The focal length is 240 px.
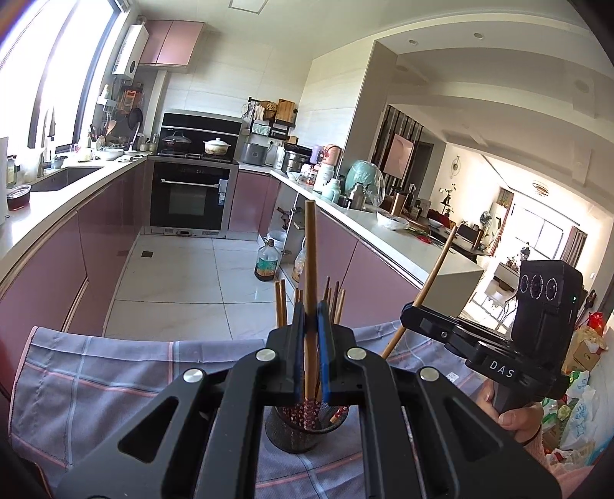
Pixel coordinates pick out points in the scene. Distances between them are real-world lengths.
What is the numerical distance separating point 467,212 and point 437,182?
1.306 metres

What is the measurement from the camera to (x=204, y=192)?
2076 millimetres

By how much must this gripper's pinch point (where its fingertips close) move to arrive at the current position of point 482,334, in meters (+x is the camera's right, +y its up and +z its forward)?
(0.169, -0.049, 0.041)

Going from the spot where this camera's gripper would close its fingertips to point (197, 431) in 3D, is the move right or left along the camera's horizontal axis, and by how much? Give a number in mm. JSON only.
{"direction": "left", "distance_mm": 34}

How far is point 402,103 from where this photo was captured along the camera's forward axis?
2.782m

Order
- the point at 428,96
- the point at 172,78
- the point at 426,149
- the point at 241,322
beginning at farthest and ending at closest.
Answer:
the point at 426,149
the point at 428,96
the point at 172,78
the point at 241,322

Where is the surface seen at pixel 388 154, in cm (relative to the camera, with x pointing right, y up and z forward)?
(127.0, 149.2, 340.4)

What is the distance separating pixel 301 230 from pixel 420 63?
218.7cm

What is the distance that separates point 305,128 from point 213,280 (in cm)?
182.3

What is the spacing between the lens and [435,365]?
444 mm

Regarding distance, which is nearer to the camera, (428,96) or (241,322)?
(241,322)

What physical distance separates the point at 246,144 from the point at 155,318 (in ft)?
5.841

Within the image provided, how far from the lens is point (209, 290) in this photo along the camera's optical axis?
1596 millimetres

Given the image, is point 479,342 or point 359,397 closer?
point 359,397

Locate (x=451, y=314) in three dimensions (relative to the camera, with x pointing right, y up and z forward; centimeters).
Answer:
(73.8, -34.7, 103.0)

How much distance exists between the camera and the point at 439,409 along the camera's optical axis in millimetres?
51

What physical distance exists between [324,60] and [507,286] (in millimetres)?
4864

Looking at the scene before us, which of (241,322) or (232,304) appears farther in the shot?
(232,304)

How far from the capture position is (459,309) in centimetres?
105.6

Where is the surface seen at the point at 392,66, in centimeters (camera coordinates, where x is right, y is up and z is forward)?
(73.6, 159.8, 152.4)

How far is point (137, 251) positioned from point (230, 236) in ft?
3.291

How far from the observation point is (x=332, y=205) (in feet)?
4.284

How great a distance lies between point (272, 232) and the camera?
7.047 feet

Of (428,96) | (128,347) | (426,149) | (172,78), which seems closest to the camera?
(128,347)

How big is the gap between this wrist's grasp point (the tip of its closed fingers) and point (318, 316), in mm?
16

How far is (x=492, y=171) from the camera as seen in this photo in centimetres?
456.1

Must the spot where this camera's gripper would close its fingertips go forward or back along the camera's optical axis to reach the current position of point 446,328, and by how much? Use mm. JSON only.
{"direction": "forward", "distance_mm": 24}
